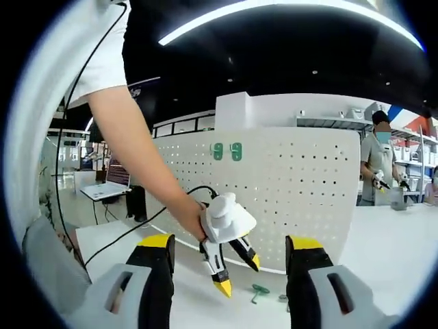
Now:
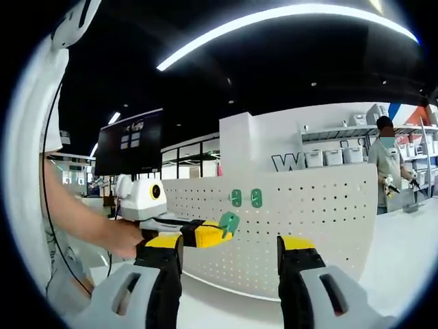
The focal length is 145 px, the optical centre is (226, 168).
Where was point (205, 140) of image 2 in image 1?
[201, 117]
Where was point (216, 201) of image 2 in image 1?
[199, 155]
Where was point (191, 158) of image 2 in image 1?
hidden
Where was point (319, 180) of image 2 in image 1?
[301, 140]
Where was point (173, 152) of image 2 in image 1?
[168, 127]
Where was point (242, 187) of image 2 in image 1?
[224, 141]
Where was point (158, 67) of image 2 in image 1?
[160, 42]
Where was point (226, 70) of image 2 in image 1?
[228, 49]
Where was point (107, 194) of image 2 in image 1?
[99, 167]
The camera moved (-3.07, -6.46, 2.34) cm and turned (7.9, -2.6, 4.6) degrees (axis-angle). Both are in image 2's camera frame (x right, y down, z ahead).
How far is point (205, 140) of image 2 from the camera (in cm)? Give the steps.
Same point in image 1: (201, 117)
Lens distortion: small
With the camera's turn undone = (201, 117) rotated by (-7.9, 2.6, -4.6) degrees = (205, 141)
Parallax in y = 141 - 140 = 1 px, too small to triangulate
Depth by eye ≈ 420.8 cm
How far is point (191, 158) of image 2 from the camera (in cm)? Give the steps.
Same point in image 1: hidden, so can't triangulate
Depth by eye ≈ 452.6 cm
